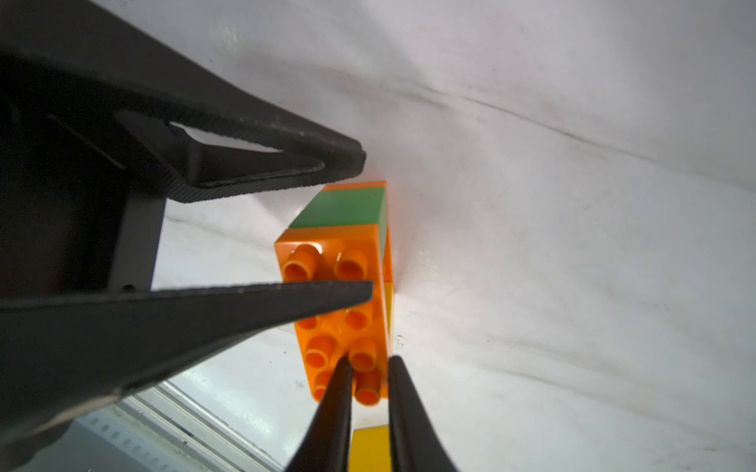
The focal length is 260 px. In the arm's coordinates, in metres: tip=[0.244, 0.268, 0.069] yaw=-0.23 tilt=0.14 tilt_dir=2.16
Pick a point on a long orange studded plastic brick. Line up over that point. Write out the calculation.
Long orange studded plastic brick: at (343, 261)
Going straight down, the gripper lands at: (371, 376)
Offset right in the picture ≈ -0.008 m
Offset up in the picture ≈ 0.045 m
Picture right, in the arm's axes = (cos(yaw), sin(yaw)) = (cos(-0.23), sin(-0.23)) = (0.974, -0.228)
Picture up, in the arm's axes = (-sin(yaw), cos(yaw)) = (0.228, 0.974)
Move = offset right × picture right + offset up × picture up = -0.008 × (0.974, -0.228) + 0.045 × (0.228, 0.974) = (0.002, 0.046) m
Target = tip + move = (0.244, 0.268) + (0.002, 0.046) = (0.246, 0.314) m
Distance to move = √(0.002² + 0.046²) = 0.046 m
Already lined up (within 0.02 m)? 0.046 ≥ 0.02, so no
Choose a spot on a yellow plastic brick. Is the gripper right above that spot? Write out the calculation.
Yellow plastic brick: at (371, 450)
Going straight down, the gripper lands at: (371, 376)
Offset right in the picture ≈ -0.004 m
Offset up in the picture ≈ -0.126 m
Picture right, in the arm's axes = (cos(yaw), sin(yaw)) = (cos(-0.23), sin(-0.23)) = (0.974, -0.228)
Picture up, in the arm's axes = (-sin(yaw), cos(yaw)) = (0.228, 0.974)
Move = offset right × picture right + offset up × picture up = -0.004 × (0.974, -0.228) + (-0.126) × (0.228, 0.974) = (-0.033, -0.122) m
Target = tip + move = (0.244, 0.268) + (-0.033, -0.122) = (0.211, 0.146) m
Distance to move = √((-0.033)² + (-0.122)²) = 0.126 m
Lined up (within 0.02 m)? 0.126 ≥ 0.02, so no
